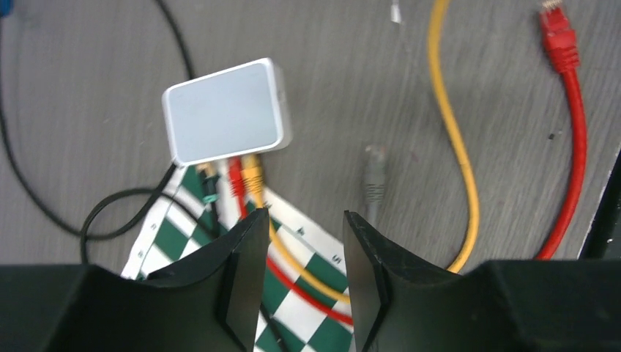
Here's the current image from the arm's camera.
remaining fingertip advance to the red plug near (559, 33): 99 millimetres
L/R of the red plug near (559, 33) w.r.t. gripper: Right
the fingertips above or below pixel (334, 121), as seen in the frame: Below
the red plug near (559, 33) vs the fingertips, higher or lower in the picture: Higher
